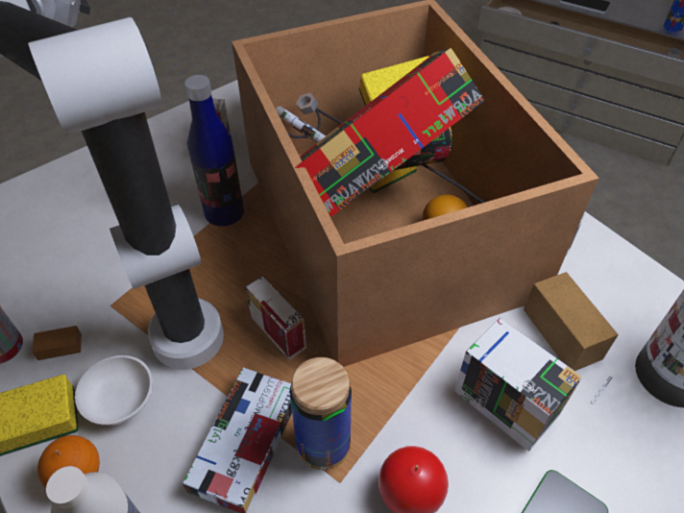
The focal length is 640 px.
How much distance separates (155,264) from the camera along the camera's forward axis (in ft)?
2.102

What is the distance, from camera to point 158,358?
2.593 feet

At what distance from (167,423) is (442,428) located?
1.051ft

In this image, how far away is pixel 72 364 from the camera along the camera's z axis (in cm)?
79.1

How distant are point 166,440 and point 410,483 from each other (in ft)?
0.940

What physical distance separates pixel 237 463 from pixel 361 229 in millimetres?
387

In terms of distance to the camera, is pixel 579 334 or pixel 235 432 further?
pixel 579 334

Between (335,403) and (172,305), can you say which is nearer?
(335,403)

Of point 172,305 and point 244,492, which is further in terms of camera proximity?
point 172,305

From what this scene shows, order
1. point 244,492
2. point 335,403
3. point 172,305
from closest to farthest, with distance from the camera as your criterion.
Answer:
point 335,403 → point 244,492 → point 172,305

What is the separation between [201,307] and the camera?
80.2 centimetres

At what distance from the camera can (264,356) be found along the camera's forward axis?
31.38 inches

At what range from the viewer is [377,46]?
931 mm

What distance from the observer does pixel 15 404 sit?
720 mm

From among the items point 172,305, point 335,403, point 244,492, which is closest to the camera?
point 335,403

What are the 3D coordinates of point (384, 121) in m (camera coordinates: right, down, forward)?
(0.047, -0.147, 0.692)

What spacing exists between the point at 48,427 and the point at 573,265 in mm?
699

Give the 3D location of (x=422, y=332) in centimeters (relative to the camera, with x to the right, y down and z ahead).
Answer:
(10.0, 9.6, 79.7)

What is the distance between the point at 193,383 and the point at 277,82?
438 mm

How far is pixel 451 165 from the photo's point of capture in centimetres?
99.4

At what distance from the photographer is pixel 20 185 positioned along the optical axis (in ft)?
3.256

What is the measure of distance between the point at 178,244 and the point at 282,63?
0.369 m

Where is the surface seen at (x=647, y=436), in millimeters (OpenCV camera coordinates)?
(349, 206, 732)
